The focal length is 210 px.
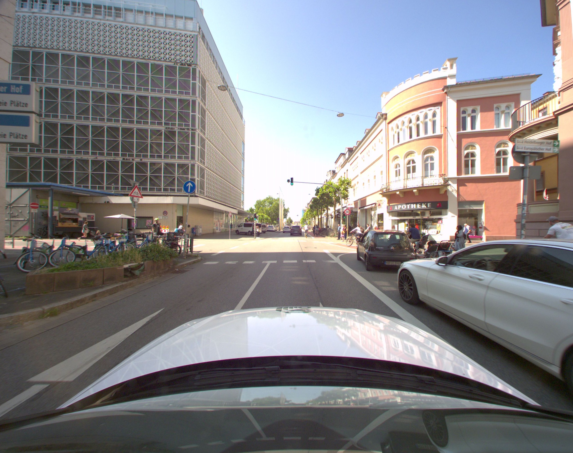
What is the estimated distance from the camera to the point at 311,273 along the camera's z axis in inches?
271

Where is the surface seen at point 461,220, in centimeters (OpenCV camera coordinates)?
(1579, -41, 1983)

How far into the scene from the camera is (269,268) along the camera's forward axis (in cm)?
776

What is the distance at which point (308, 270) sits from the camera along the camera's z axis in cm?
730

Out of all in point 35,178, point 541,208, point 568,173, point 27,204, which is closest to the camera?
point 568,173

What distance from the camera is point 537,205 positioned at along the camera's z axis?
9.24 metres

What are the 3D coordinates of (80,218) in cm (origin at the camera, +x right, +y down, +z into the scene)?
(-2153, -66, 2197)

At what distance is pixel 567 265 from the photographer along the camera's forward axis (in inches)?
80.4

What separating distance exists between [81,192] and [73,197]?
2.82 metres

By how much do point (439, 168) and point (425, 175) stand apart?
1168 millimetres

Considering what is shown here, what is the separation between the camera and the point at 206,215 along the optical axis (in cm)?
3336

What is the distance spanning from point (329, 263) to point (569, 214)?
897 centimetres

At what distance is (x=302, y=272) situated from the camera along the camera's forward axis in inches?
276

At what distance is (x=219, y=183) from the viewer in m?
36.3

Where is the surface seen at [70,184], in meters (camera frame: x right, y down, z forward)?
(-27.01, -4.95, 26.31)

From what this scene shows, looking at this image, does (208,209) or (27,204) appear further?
(208,209)

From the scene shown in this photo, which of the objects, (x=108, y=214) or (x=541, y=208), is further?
(x=108, y=214)

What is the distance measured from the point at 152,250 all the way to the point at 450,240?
37.4ft

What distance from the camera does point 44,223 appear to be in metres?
21.1

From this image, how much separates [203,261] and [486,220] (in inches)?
911

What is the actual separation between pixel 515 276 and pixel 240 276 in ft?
20.2

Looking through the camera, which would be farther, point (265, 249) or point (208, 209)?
point (208, 209)

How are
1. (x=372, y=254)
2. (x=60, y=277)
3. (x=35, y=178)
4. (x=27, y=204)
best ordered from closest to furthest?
(x=60, y=277), (x=372, y=254), (x=27, y=204), (x=35, y=178)
